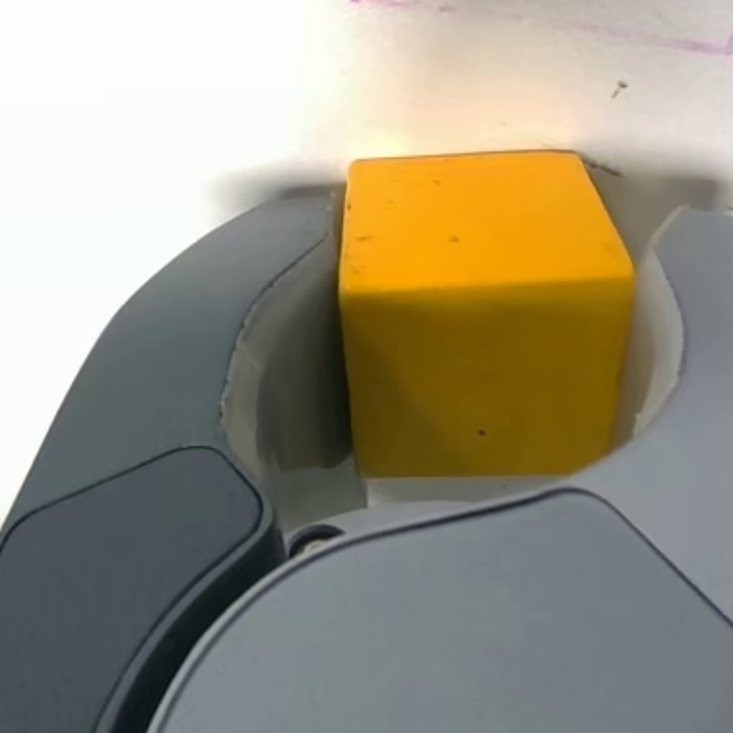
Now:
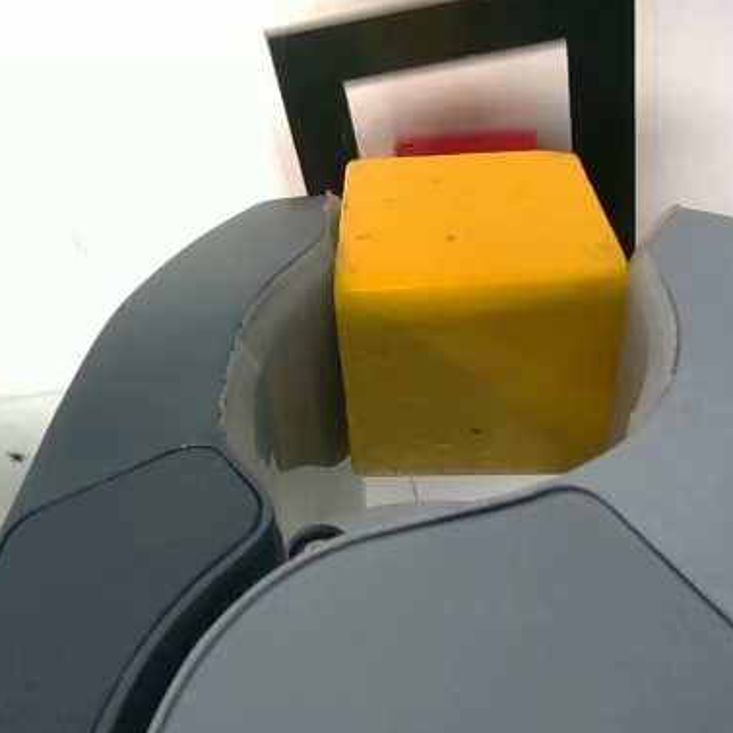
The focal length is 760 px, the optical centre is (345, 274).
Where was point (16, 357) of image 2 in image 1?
out of view
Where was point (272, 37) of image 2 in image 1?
out of view
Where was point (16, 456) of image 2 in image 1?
out of view
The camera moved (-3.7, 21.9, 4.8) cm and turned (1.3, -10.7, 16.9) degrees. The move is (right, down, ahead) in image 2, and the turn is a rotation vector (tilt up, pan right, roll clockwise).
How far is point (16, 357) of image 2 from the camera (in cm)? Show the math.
Same point in image 1: out of view, so can't triangulate
Estimated depth ≈ 26.8 cm
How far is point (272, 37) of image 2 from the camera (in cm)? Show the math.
Same point in image 1: out of view, so can't triangulate
Estimated depth ≈ 20.4 cm
